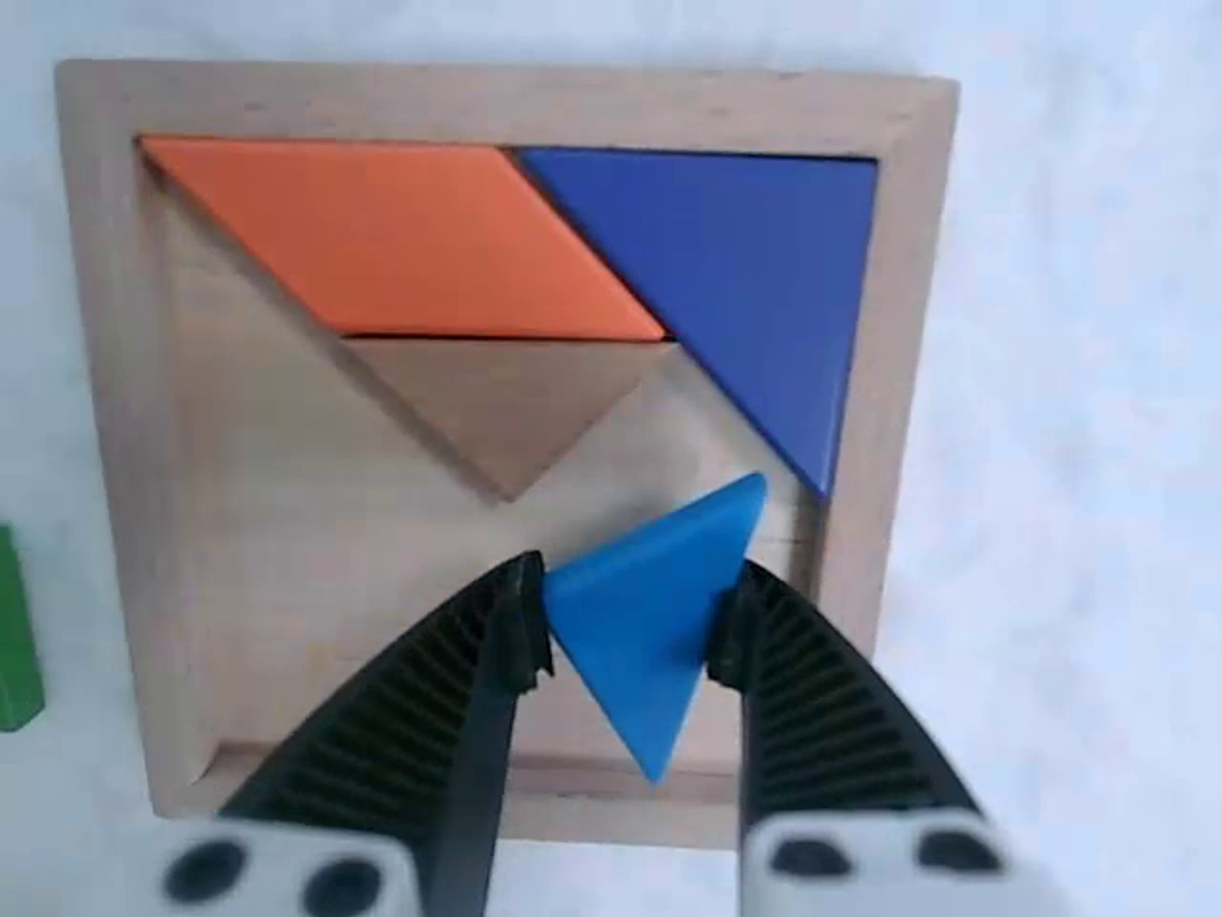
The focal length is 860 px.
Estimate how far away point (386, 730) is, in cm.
9.2
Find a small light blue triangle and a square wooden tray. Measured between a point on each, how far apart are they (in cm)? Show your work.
Small light blue triangle: at (650, 631), depth ~ 12.6 cm
Square wooden tray: at (516, 92), depth ~ 11.6 cm
Difference across the image ~ 7.7 cm
Depth difference = 12.6 - 11.6 = 1.0 cm
Straight-line distance = sqrt(difference across the image**2 + depth difference**2) = sqrt(7.7**2 + 1.0**2) = 7.8 cm
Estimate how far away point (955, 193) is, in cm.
12.5
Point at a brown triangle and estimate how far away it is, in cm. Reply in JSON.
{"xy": [506, 402], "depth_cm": 13.1}
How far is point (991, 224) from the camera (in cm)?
12.7
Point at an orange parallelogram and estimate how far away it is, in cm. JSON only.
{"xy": [401, 234], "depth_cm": 12.2}
